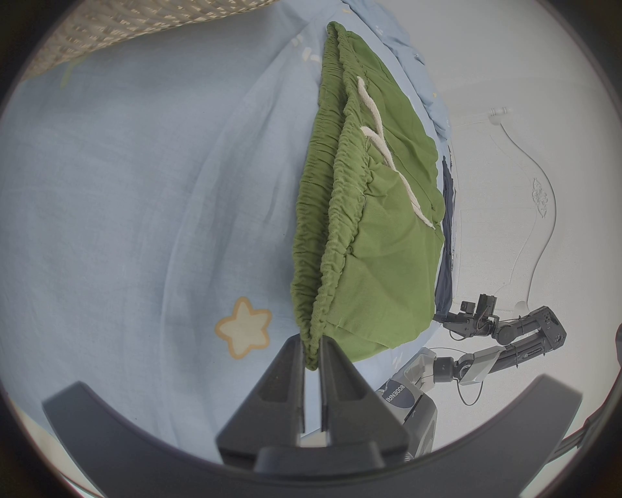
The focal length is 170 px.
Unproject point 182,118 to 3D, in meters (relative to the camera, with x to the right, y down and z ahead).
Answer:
(-0.067, -0.068, 0.060)

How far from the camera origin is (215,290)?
7.9 centimetres

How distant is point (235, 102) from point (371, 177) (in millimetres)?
103

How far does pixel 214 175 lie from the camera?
0.08 m

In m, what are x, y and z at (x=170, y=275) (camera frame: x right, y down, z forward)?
(-0.066, 0.012, 0.064)

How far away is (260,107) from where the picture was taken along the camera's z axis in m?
0.09

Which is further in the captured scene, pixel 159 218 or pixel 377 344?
pixel 377 344

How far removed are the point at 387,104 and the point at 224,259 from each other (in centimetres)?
21.8

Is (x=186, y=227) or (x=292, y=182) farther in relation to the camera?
(x=292, y=182)

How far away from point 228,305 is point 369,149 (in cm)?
14.5

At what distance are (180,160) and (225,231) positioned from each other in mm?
43

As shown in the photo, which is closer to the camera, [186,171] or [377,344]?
[186,171]

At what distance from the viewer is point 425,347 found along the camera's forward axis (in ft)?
1.68

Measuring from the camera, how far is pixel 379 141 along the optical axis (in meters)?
0.12

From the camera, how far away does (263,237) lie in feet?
0.32

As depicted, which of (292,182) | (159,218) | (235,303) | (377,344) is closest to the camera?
(159,218)

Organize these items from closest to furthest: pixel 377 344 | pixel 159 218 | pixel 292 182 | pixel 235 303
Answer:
pixel 159 218 → pixel 235 303 → pixel 292 182 → pixel 377 344

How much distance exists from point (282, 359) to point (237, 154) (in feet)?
0.35

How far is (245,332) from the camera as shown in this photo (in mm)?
89

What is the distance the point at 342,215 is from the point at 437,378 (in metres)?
0.62

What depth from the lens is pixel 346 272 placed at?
4.17 inches

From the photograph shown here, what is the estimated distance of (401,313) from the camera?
0.15 m

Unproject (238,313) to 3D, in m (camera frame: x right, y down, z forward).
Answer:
(-0.040, 0.036, 0.087)
